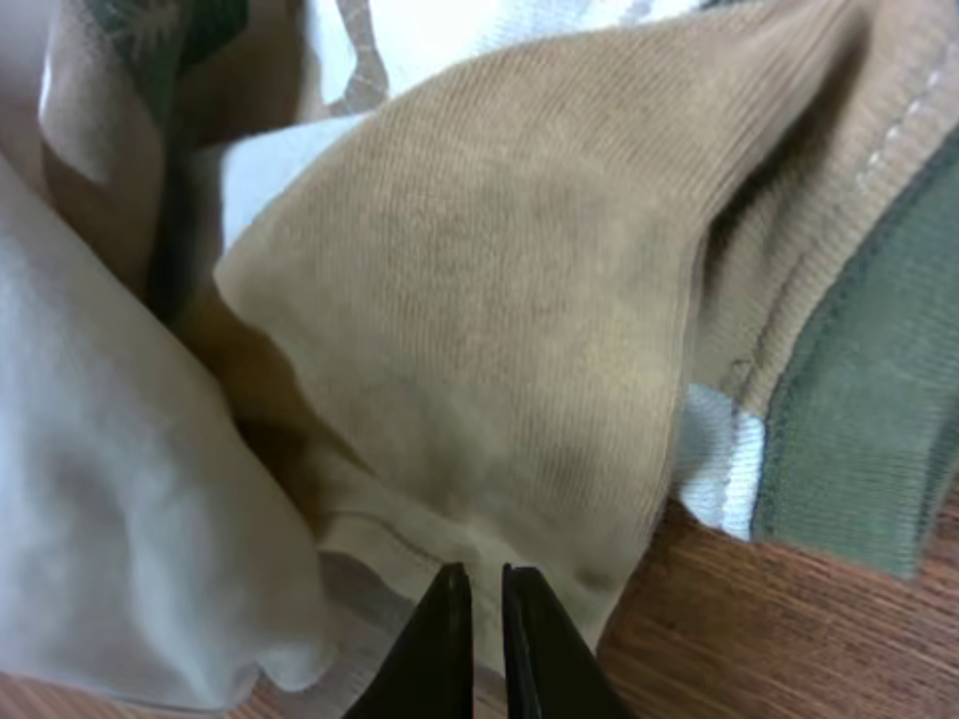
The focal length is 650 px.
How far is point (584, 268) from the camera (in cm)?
7.2
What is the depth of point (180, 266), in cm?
11.7
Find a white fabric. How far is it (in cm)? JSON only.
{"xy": [96, 538], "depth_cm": 9.9}
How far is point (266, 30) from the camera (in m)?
0.104
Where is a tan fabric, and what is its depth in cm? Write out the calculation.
Location: (460, 276)
Edges: (306, 173), (691, 341)
Apparent size = √((691 - 306)² + (341 - 173)²) = 420 px
Actual size ≈ 5.0 cm
Distance = focal length · actual size / apparent size = 650 · 5.0 / 420 = 7.7 cm
